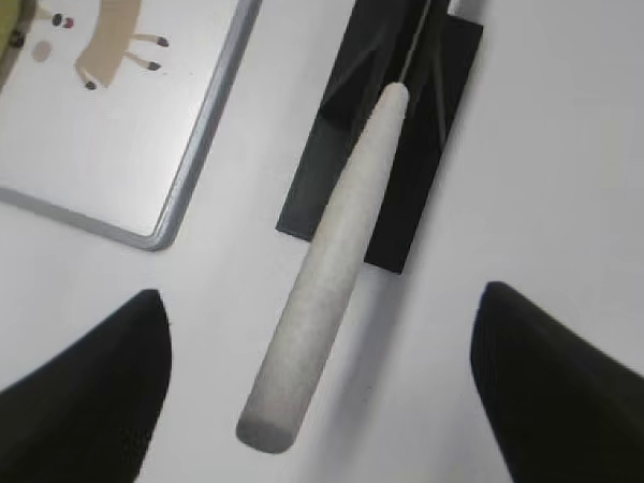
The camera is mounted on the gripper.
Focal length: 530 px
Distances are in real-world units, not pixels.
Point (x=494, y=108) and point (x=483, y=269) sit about 9.6 cm from each other.
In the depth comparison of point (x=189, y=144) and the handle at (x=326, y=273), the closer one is the handle at (x=326, y=273).
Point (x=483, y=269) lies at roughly 30.7 cm from the camera.
